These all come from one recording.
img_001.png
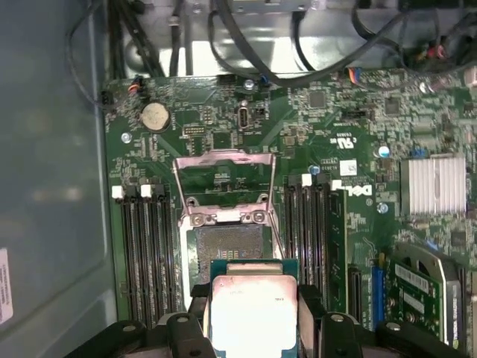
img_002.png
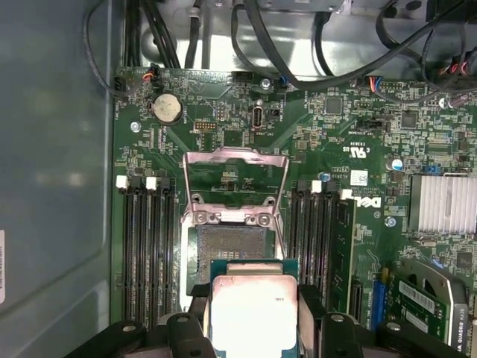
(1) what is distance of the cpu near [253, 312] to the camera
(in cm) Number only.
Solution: 14.1
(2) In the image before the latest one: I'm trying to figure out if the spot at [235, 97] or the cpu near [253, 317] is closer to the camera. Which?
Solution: cpu near [253, 317]
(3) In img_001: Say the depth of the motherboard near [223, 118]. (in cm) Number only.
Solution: 22.6
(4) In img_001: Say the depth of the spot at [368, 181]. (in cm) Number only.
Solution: 23.0
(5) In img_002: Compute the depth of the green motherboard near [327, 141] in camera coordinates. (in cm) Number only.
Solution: 22.2
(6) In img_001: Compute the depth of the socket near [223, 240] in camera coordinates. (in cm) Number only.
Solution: 22.7
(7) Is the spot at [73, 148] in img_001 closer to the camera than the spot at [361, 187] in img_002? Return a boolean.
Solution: true
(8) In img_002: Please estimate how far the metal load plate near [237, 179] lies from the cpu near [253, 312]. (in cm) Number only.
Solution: 10.4
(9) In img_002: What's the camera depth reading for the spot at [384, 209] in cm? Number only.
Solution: 22.5
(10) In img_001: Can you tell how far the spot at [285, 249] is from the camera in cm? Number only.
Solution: 23.0
